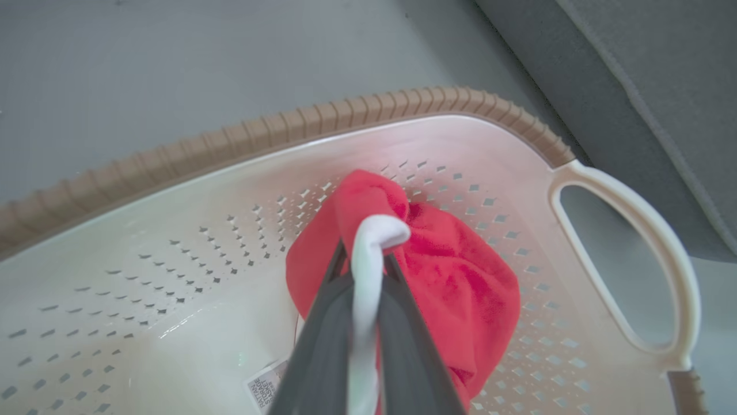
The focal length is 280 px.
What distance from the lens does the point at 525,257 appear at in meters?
0.167

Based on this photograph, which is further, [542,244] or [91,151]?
[91,151]

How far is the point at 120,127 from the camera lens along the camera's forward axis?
0.225m

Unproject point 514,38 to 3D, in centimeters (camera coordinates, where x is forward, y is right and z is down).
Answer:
(31.9, 16.7, -18.7)

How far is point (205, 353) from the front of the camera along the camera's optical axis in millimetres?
193

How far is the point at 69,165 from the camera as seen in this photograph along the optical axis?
0.672 feet

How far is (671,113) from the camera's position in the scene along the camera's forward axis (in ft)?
0.778

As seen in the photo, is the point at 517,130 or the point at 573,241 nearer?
the point at 517,130

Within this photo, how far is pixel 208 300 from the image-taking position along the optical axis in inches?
7.68

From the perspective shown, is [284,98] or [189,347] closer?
[189,347]

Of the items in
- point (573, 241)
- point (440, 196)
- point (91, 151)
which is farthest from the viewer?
point (91, 151)

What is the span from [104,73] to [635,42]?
46.6 centimetres

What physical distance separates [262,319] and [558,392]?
20.3 centimetres

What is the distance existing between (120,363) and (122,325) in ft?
0.125

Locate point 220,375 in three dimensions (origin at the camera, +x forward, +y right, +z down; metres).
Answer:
(0.193, -0.105, 0.122)

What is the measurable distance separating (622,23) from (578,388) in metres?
0.295

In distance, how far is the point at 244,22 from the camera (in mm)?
296

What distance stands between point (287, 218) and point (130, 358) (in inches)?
5.63

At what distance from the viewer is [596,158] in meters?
0.308

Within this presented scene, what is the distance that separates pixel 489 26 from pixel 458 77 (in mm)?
68

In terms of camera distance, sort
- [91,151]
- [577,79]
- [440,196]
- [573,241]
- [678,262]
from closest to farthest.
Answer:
1. [678,262]
2. [573,241]
3. [440,196]
4. [91,151]
5. [577,79]

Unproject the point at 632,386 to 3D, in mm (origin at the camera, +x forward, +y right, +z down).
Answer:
(137, 136, 96)

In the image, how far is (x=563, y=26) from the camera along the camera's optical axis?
27.1cm
